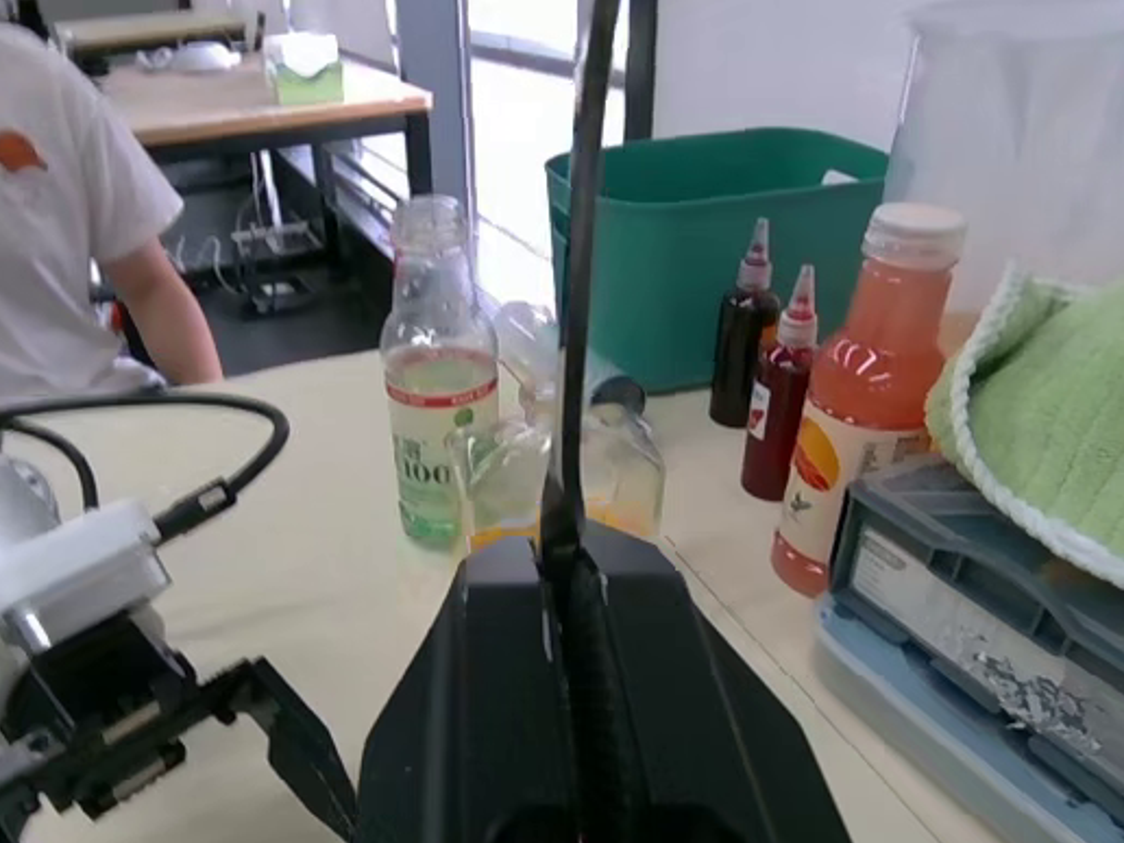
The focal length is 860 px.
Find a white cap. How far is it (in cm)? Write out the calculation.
Location: (918, 238)
Endpoints: (909, 269), (920, 206)
Apparent span = sqrt((920 - 909)^2 + (269 - 206)^2) = 64 px
True span ≈ 2.7 cm
Depth = focal length * true span / apparent span = 860 * 2.7 / 64 = 36.3 cm
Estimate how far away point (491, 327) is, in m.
0.448
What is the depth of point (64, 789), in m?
0.250
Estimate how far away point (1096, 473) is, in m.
0.311
